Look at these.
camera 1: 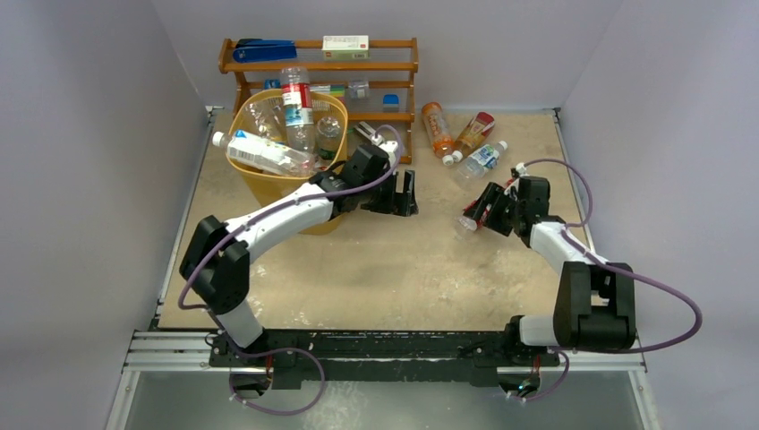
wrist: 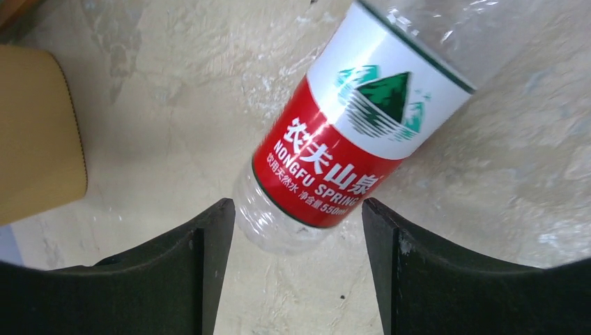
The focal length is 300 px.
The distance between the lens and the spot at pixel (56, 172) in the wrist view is 35.3 cm.
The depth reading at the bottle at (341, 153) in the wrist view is 12.3 cm.
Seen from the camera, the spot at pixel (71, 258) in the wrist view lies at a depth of 49.0 cm.
